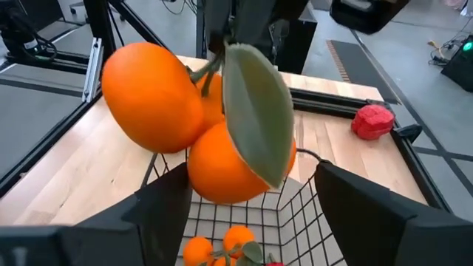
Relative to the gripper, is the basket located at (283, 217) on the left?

no

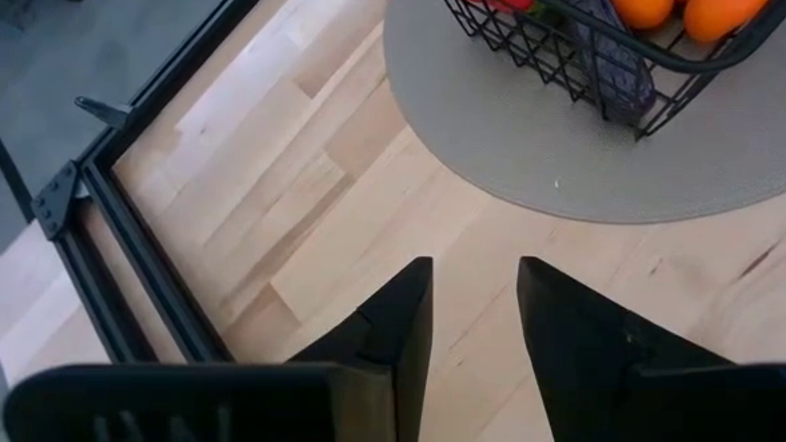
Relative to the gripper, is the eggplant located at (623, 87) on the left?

no

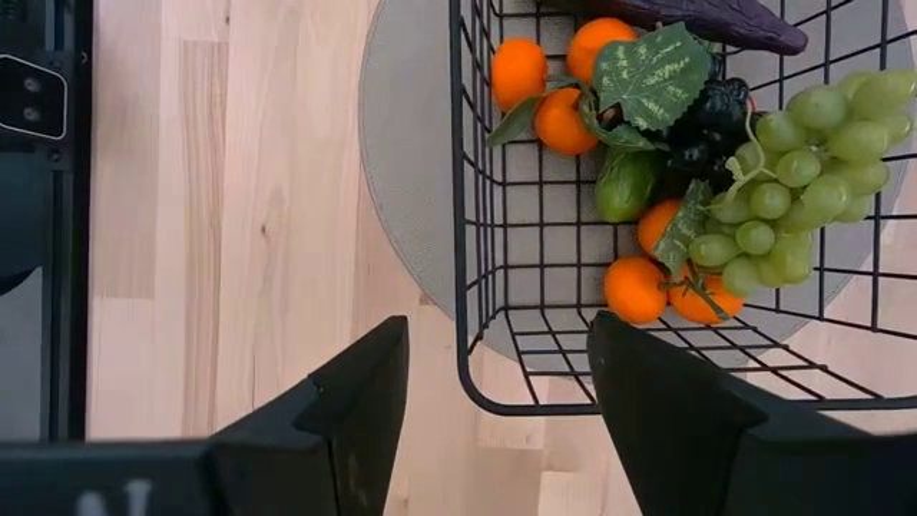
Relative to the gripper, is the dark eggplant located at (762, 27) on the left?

no

